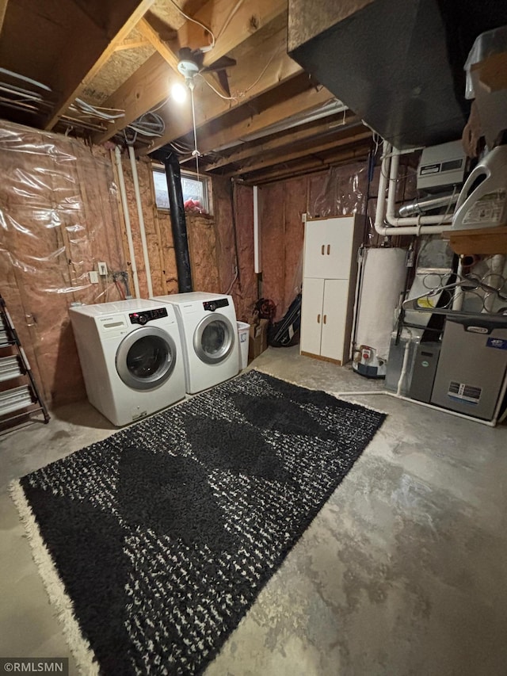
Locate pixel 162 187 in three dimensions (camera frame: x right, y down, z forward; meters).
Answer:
(-1.03, -1.71, 3.07)

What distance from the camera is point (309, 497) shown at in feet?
4.87

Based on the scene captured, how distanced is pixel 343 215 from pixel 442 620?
3.01m

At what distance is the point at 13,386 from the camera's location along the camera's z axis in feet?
7.41

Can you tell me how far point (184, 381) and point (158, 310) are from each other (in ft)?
2.36

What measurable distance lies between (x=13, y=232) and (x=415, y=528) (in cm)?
330

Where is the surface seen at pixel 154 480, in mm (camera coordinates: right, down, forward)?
(-595, 853, 1611)

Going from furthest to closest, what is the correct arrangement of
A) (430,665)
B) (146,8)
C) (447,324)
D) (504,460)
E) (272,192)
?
(272,192)
(447,324)
(504,460)
(146,8)
(430,665)

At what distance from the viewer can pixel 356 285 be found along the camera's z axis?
3.08 meters

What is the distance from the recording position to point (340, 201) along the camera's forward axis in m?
3.36

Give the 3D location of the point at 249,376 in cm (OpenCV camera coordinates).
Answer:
(-4, 42, 298)

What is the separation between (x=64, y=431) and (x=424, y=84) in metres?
3.13

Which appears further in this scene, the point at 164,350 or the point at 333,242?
the point at 333,242

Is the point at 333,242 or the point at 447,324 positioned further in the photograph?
the point at 333,242

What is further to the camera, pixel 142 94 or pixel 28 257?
pixel 28 257

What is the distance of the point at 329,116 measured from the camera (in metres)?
2.22

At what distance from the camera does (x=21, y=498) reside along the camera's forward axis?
4.91 feet

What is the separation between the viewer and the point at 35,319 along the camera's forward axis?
7.57 ft

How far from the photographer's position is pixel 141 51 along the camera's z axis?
1580mm

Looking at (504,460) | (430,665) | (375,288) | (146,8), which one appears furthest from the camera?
(375,288)

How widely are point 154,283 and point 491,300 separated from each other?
316 centimetres

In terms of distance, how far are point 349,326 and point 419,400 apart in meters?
1.13

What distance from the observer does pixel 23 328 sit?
2264 mm
